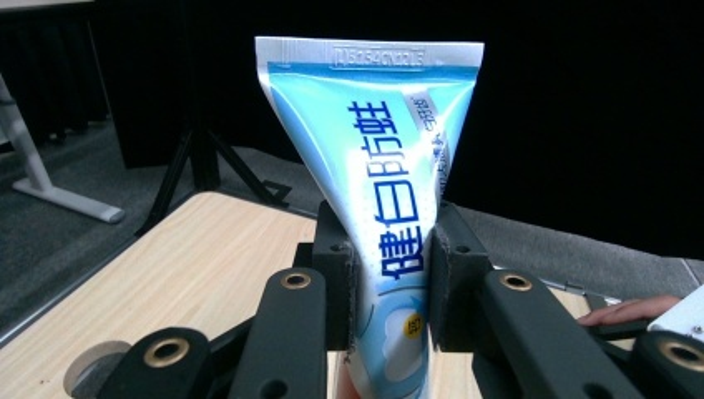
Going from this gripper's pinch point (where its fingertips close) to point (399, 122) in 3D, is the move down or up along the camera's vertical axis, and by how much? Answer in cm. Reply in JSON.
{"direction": "up", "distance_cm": 2.6}

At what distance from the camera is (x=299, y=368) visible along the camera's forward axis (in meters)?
0.049

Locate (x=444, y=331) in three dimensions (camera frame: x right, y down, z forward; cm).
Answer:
(1.9, 2.8, 7.6)

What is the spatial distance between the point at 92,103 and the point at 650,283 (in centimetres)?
274.8

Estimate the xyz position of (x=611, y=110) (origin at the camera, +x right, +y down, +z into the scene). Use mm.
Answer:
(784, -269, 1080)

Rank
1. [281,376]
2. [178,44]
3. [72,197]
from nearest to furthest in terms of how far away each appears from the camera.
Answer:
[281,376] → [178,44] → [72,197]

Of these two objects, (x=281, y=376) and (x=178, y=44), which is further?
(x=178, y=44)

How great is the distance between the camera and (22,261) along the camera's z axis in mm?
1161

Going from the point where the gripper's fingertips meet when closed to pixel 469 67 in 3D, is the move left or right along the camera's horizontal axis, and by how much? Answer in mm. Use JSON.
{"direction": "right", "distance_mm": 21}

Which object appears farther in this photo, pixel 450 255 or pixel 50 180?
pixel 50 180

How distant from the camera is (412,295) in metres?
0.082

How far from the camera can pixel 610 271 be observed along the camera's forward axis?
1.436 m

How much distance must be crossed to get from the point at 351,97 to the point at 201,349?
6.2 cm

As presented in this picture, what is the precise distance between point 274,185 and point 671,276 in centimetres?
172.3

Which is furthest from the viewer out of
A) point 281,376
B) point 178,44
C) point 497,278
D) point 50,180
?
point 50,180

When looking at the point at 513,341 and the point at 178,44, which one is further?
the point at 178,44

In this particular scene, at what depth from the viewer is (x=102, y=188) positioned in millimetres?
1504

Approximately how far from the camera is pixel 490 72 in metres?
1.106

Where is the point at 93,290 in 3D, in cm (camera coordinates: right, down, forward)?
(-25.0, 8.7, 34.6)

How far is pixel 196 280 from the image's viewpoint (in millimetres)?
370

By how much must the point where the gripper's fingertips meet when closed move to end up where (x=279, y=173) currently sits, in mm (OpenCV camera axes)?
(-366, -135, 1661)

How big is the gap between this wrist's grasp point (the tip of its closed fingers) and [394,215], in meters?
0.031

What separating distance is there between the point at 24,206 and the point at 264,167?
0.946 m

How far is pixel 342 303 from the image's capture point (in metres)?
0.076

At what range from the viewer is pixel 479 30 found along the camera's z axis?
105.4 centimetres

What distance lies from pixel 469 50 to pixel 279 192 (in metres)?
1.608

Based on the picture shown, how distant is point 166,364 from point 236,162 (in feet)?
4.870
